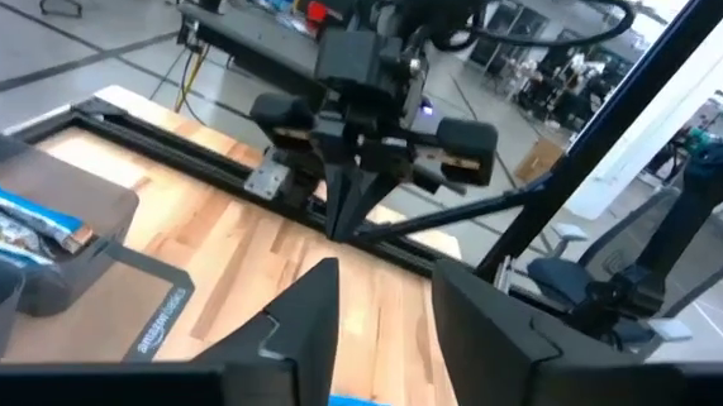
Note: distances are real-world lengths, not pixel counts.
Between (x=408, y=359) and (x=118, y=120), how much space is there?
593 mm

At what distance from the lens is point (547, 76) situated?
5.10 m

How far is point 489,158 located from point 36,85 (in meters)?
2.63

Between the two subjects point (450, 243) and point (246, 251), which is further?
point (450, 243)

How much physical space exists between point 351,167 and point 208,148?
49.3cm

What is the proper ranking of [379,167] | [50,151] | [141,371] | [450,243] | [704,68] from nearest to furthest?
[141,371]
[379,167]
[50,151]
[450,243]
[704,68]

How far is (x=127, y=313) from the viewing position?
42.3 centimetres

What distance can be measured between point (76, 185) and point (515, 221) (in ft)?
2.03

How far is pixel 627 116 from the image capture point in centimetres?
56.5

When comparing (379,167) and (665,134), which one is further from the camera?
(665,134)

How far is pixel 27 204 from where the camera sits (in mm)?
435

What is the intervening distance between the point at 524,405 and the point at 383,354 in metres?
0.51

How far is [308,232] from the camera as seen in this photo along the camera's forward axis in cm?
67.7

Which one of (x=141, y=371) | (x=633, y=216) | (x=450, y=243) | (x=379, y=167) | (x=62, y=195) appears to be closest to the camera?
(x=141, y=371)

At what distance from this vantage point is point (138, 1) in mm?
3732

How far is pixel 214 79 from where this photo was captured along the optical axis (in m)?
3.16

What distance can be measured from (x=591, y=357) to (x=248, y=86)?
11.551 ft

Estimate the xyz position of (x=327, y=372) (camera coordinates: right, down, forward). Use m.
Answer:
(-0.007, 0.036, 0.086)

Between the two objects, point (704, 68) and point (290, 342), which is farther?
point (704, 68)

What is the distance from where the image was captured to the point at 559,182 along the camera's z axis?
0.63 m

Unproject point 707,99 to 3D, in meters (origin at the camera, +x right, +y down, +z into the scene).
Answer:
(2.908, -0.874, 3.511)

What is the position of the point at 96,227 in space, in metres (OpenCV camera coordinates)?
(-0.309, 0.028, 0.467)

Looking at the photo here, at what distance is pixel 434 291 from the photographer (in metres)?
0.10
